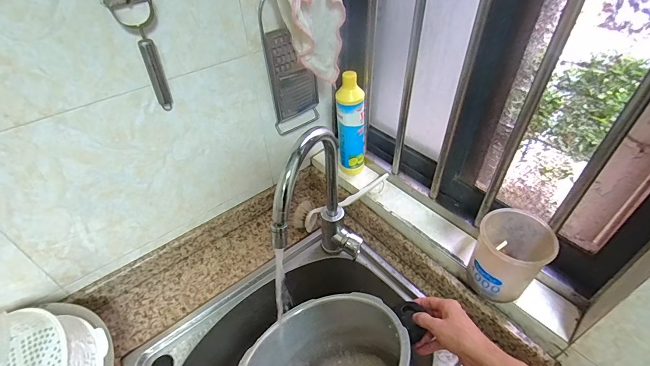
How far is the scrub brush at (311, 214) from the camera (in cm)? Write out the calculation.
Edges: (304, 230), (388, 172)
Actual size parallel to the image plane ≈ 22.7 cm
Apparent size = √((388 − 304)² + (230 − 172)²) = 102 px
Focal length ≈ 330 px
Distance from the camera = focal length × actual size ÷ apparent size = 330 × 22.7 ÷ 102 = 73.4 cm
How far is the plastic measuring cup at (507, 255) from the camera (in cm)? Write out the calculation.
Edges: (511, 208), (511, 302)
Actual size parallel to the image plane ≈ 14.8 cm
Apparent size = 302 − 208 = 94 px
Distance from the camera = focal length × actual size ÷ apparent size = 330 × 14.8 ÷ 94 = 52.0 cm
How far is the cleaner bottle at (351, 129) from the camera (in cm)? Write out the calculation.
Edges: (350, 70), (349, 175)
Actual size parallel to the image plane ≈ 22.5 cm
Apparent size = √((350 − 349)² + (175 − 70)²) = 105 px
Distance from the camera = focal length × actual size ÷ apparent size = 330 × 22.5 ÷ 105 = 70.7 cm
